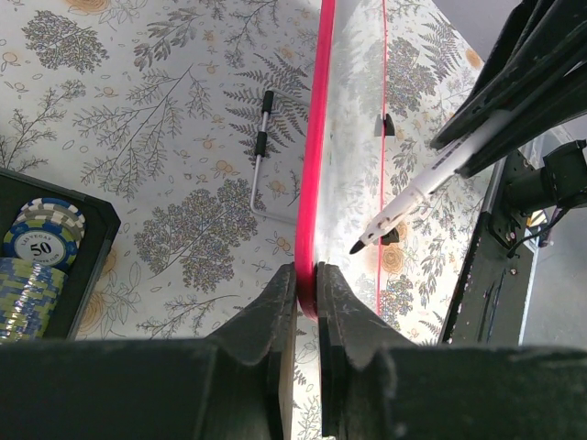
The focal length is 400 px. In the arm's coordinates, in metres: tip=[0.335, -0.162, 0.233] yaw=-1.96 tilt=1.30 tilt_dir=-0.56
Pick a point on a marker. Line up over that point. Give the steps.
Marker: pixel (459, 150)
Spot straight below the gripper: (180, 331)
Gap right in the image: about 0.041 m
Gap up in the image: about 0.045 m
Image right, in the arm's axes = (cos(yaw), sin(yaw)) = (cos(-1.96), sin(-1.96)) = (-0.379, -0.925)
Image up, in the arm's axes = (-sin(yaw), cos(yaw)) = (0.925, -0.379)
Move = gap right * image right + gap up * image up = 0.041 * (-0.379, -0.925) + 0.045 * (0.925, -0.379) = (0.026, -0.055) m
Goal = tip + move = (0.335, -0.162) + (0.026, -0.055) = (0.361, -0.217) m
Length of the move = sqrt(0.026^2 + (-0.055)^2) = 0.061 m
Lined up before the move (within 0.02 m)? 0.061 >= 0.02, so no
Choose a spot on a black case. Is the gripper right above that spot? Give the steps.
Black case: pixel (0, 187)
Spot straight below the gripper: (180, 331)
Gap right in the image: about -0.133 m
Gap up in the image: about 0.074 m
Image right, in the arm's axes = (cos(yaw), sin(yaw)) = (cos(-1.96), sin(-1.96)) = (-0.379, -0.925)
Image up, in the arm's axes = (-sin(yaw), cos(yaw)) = (0.925, -0.379)
Move = gap right * image right + gap up * image up = -0.133 * (-0.379, -0.925) + 0.074 * (0.925, -0.379) = (0.119, 0.095) m
Goal = tip + move = (0.335, -0.162) + (0.119, 0.095) = (0.454, -0.067) m
Length of the move = sqrt(0.119^2 + 0.095^2) = 0.152 m
Lined up (within 0.02 m)? 0.152 >= 0.02, so no
